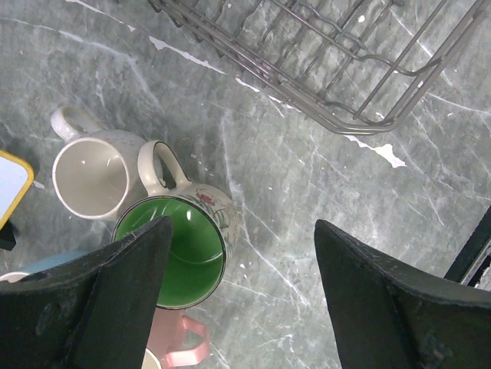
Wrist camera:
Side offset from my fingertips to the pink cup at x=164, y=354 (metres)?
left by 0.076
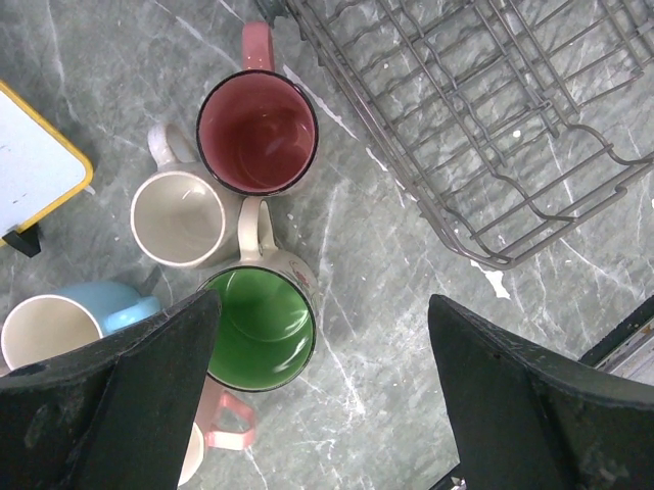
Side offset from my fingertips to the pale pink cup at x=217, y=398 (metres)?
left by 0.103
